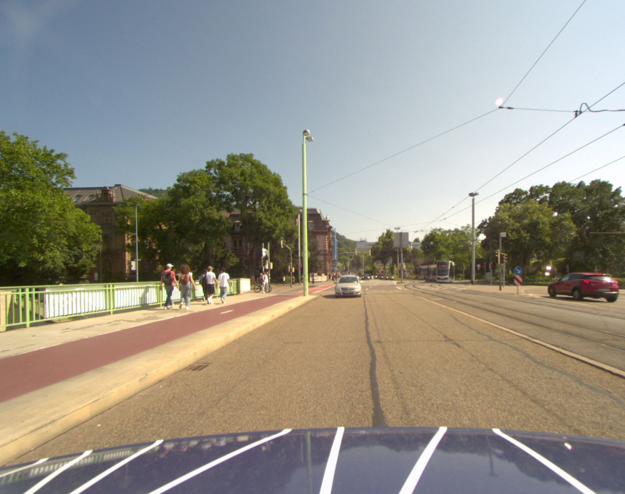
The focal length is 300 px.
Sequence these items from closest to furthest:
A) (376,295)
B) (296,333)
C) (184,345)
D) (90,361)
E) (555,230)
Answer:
(90,361) < (184,345) < (296,333) < (376,295) < (555,230)

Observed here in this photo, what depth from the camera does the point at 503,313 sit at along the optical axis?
10.4 m

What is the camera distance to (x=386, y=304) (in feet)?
48.3

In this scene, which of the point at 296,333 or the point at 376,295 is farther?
the point at 376,295

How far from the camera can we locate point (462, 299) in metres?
16.1

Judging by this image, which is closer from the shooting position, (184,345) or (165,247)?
(184,345)

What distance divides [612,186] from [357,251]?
54.7 metres

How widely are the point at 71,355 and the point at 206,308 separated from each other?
24.5 feet

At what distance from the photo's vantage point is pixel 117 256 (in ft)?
204

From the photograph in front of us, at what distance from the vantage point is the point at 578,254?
50813mm

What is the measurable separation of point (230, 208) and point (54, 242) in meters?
23.4

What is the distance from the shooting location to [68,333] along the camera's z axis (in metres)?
8.14

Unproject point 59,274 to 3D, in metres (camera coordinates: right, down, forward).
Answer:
(-36.40, 4.26, 47.72)

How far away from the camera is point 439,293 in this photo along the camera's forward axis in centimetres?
2114

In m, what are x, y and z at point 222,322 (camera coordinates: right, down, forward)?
(-2.76, 2.39, 9.57)

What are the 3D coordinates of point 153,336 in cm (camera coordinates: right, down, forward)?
(-384, 222, 767)

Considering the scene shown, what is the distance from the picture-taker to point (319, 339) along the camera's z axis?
7.57 metres

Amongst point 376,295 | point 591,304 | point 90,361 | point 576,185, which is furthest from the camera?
point 576,185

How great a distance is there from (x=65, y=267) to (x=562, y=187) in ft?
296

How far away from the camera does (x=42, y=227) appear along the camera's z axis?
102 feet

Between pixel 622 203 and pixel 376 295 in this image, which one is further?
pixel 622 203

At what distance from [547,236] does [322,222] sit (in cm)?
3878

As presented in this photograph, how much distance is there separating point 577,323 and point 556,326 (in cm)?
109
